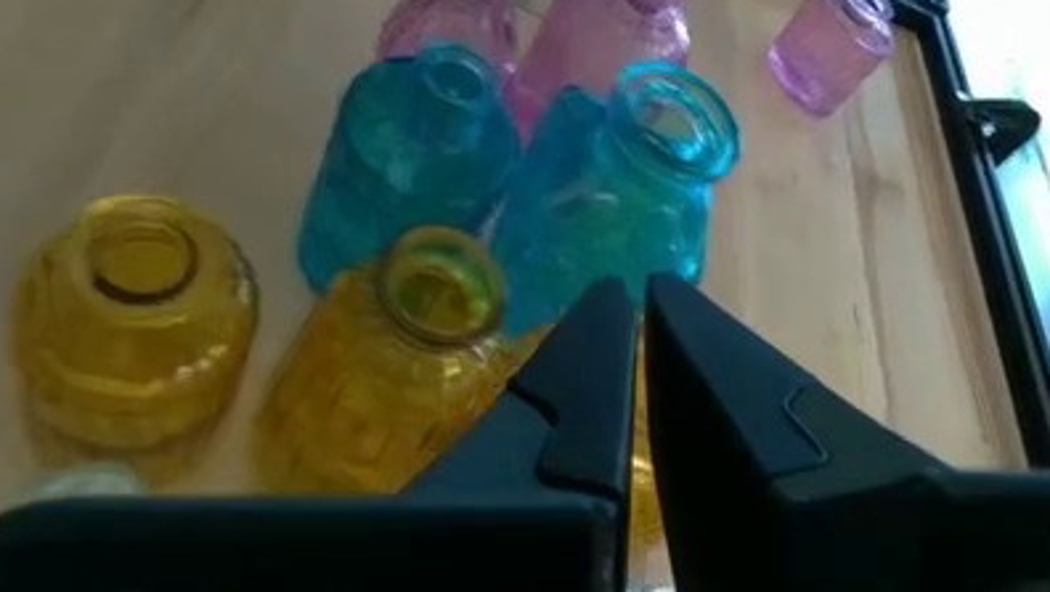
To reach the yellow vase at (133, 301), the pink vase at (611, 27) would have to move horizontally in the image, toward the left.
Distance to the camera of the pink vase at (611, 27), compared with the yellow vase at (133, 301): farther.
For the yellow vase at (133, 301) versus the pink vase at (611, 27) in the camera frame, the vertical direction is down.
